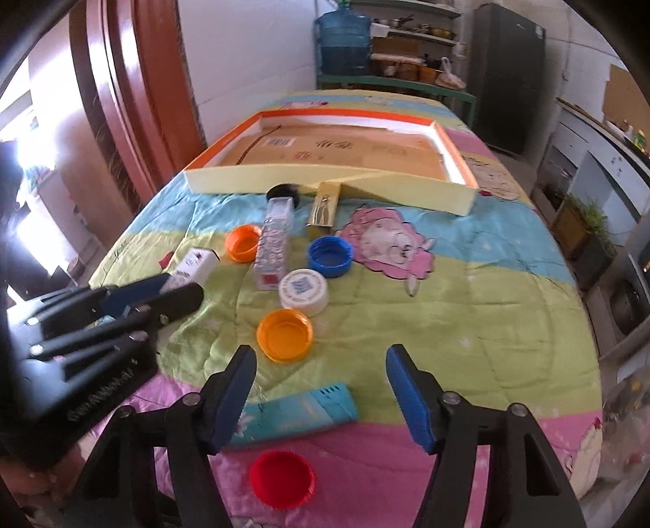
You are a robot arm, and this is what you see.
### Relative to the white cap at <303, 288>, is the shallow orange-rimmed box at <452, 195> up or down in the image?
up

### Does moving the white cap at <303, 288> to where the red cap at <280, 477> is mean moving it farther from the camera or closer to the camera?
closer

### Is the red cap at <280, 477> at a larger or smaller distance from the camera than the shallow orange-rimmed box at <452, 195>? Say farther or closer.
closer

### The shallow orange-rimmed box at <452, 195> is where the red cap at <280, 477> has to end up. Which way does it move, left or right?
right

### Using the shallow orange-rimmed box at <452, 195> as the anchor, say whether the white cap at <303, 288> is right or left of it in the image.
left

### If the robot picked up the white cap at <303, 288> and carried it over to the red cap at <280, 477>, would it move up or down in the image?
down

